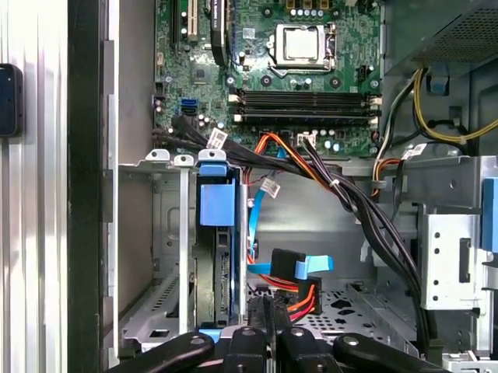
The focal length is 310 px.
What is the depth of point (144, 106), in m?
0.30
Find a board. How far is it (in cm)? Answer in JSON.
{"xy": [187, 71], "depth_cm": 32.9}
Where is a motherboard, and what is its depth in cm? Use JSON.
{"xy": [285, 67], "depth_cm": 32.8}
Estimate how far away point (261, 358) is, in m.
0.10
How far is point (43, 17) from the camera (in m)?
0.34
